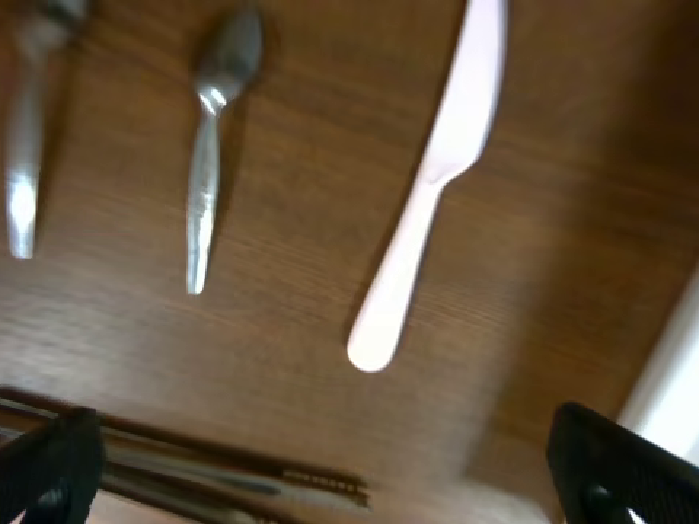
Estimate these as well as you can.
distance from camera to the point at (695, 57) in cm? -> about 20.0 cm
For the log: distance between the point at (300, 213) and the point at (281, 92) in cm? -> about 5.4 cm
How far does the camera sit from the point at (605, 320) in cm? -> about 22.6 cm
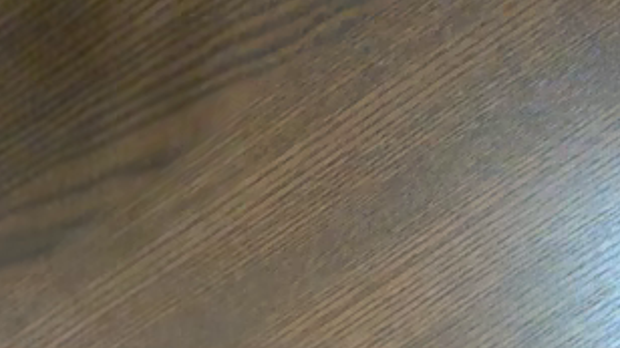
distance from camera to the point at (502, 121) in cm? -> about 21.1 cm
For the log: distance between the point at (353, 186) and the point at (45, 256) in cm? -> about 10.7 cm
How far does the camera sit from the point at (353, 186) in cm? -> about 21.8 cm
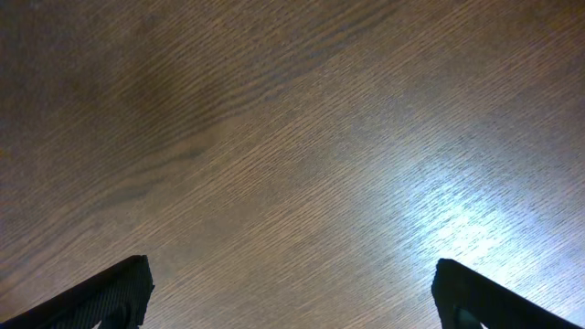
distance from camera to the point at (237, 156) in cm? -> about 21.7 cm
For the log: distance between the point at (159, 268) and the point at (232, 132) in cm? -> about 12.0 cm
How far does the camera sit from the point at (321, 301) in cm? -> about 23.7 cm
